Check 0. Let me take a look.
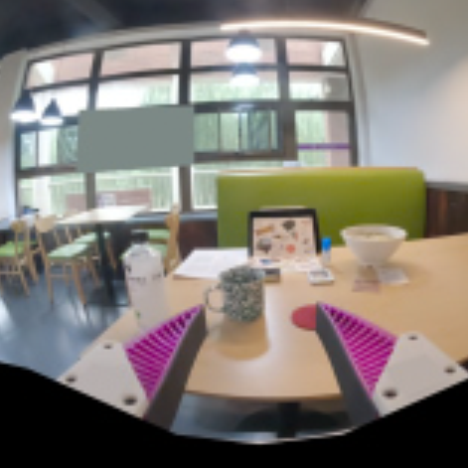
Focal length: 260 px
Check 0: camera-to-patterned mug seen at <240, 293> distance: 470 millimetres.
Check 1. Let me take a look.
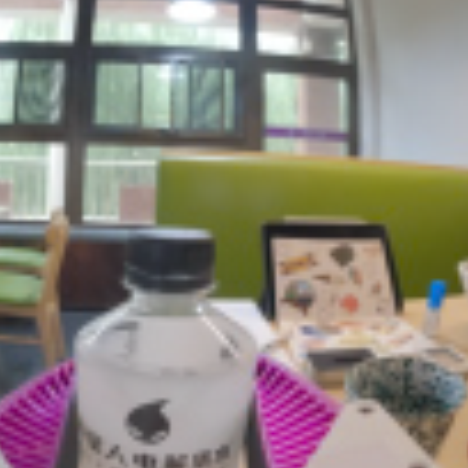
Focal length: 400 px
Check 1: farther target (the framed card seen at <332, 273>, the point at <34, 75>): The point at <34, 75>.
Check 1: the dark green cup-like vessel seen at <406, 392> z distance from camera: 266 millimetres.
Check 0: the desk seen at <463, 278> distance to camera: 472 millimetres.
